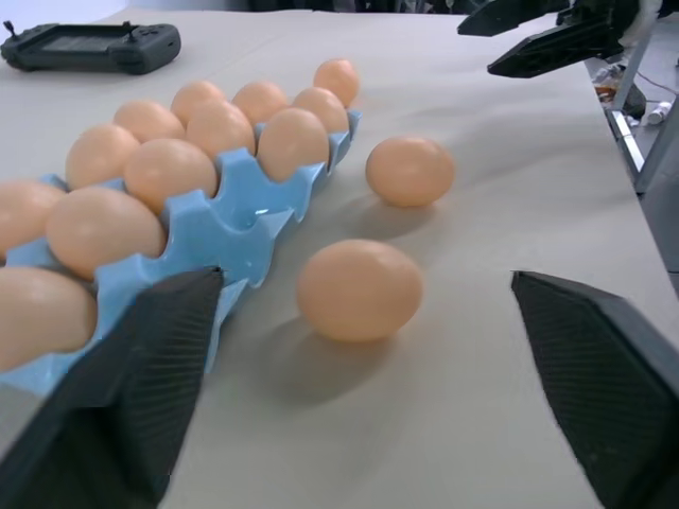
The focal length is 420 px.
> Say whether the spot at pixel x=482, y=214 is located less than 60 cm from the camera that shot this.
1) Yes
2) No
1
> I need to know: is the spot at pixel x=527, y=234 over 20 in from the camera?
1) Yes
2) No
2
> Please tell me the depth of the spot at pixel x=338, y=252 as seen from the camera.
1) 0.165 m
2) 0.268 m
1
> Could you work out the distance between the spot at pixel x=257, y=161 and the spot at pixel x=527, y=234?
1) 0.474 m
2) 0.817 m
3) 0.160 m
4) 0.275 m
3
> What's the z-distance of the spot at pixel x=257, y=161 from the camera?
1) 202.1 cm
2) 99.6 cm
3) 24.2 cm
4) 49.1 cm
3
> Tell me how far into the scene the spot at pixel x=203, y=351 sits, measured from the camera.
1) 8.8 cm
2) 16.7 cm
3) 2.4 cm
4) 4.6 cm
1
